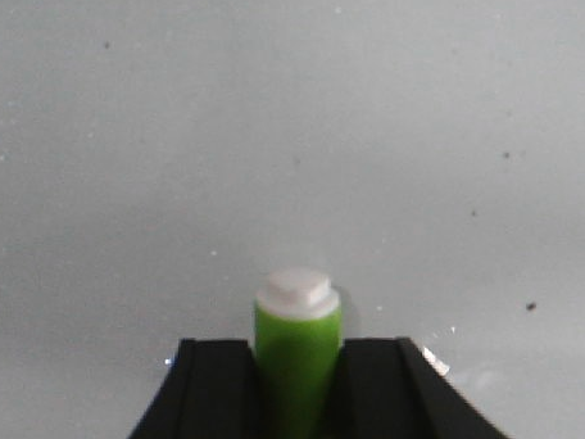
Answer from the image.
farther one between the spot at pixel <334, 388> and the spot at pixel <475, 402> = The spot at pixel <475, 402>
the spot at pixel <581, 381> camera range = 13.3cm
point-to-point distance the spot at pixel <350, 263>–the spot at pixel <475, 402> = 4.0cm
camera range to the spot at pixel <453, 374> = 13.1cm
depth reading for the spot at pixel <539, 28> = 11.6cm
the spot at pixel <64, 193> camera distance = 12.1cm
